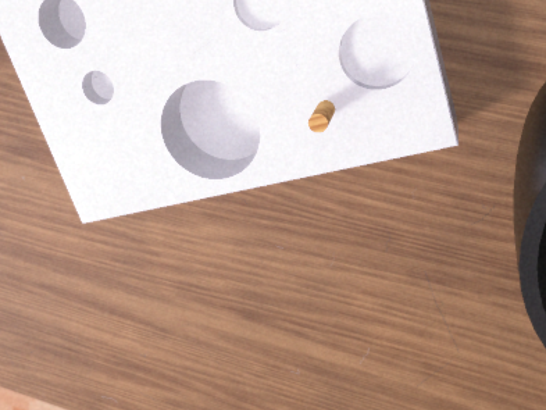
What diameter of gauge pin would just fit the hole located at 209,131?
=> 39 millimeters
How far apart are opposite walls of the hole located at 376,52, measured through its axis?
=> 25 millimeters
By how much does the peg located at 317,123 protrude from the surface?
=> 16 millimeters
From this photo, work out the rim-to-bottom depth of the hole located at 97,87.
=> 8 millimeters
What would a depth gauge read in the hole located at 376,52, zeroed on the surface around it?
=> 5 millimeters
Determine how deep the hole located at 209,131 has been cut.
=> 21 millimeters
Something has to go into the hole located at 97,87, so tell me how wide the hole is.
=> 13 millimeters
